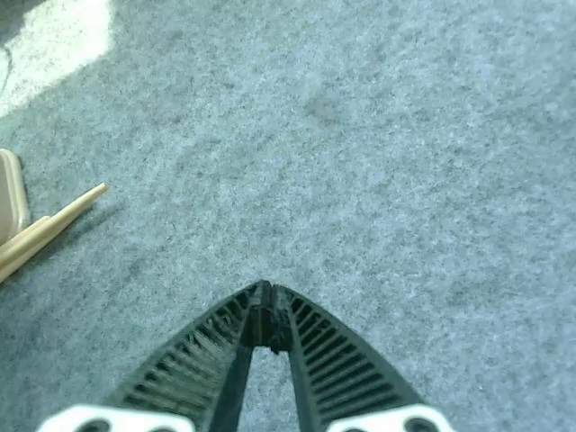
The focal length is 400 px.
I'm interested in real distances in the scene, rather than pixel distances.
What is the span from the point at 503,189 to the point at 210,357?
0.426 ft

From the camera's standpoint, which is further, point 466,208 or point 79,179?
point 79,179

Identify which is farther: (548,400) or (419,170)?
(419,170)

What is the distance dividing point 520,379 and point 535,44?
0.142 m

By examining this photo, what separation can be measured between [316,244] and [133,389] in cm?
10.1

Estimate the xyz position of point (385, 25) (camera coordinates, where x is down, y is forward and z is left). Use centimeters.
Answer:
(-9.6, 20.5, -4.4)

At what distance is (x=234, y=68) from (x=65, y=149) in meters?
0.105

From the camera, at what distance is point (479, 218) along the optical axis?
0.524ft

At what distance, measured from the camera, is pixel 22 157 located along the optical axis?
234 millimetres

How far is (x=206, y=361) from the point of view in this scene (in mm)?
91

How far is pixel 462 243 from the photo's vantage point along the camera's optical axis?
15.8cm

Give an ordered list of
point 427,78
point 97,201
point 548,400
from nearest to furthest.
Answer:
point 548,400
point 427,78
point 97,201

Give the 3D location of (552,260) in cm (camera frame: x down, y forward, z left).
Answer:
(1.6, 14.8, -9.2)

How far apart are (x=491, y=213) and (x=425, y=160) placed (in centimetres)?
3.4

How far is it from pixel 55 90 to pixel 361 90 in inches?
7.34

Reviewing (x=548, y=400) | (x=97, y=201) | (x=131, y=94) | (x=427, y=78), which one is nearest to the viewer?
(x=548, y=400)

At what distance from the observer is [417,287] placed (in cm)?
15.6

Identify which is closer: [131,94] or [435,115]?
[435,115]

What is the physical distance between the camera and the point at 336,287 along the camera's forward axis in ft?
0.535

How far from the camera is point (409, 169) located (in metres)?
0.174

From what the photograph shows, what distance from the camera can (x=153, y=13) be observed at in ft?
0.825

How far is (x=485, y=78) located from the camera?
0.180 meters

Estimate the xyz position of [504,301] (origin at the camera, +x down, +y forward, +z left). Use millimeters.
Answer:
(31, 147, -74)
